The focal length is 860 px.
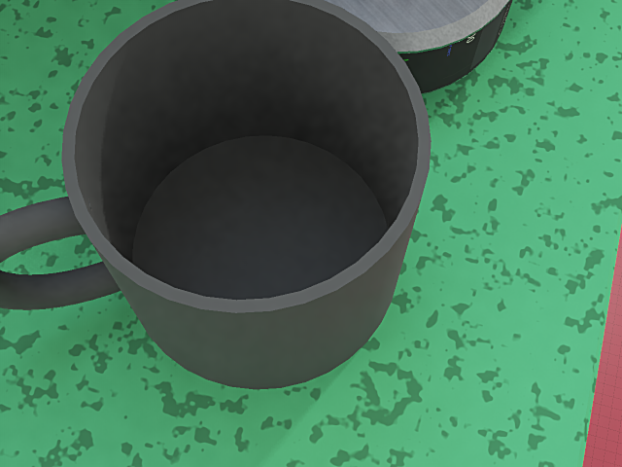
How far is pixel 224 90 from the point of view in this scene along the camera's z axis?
0.846 feet

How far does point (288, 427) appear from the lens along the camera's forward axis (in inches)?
9.96

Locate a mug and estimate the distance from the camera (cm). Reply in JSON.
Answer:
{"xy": [237, 187], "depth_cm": 27.9}

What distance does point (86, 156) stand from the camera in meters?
0.214

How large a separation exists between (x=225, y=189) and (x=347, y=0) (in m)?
0.071

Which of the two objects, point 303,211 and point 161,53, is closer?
point 161,53

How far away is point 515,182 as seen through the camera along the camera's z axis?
28.4cm

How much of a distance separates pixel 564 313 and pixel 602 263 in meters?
0.022

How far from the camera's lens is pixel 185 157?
0.281 metres

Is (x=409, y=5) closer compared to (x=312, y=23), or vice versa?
(x=312, y=23)

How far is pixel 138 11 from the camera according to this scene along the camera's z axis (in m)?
0.310

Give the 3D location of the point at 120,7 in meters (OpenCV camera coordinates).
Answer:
(-0.069, -0.082, 0.311)

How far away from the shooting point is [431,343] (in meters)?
0.263

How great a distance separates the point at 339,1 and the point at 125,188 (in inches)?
3.43

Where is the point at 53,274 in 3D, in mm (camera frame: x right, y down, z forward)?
(-73, 12, 246)

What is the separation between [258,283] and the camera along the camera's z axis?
26.6cm

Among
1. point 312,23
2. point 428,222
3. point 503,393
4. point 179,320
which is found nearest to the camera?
point 179,320

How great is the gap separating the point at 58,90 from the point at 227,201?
75 mm
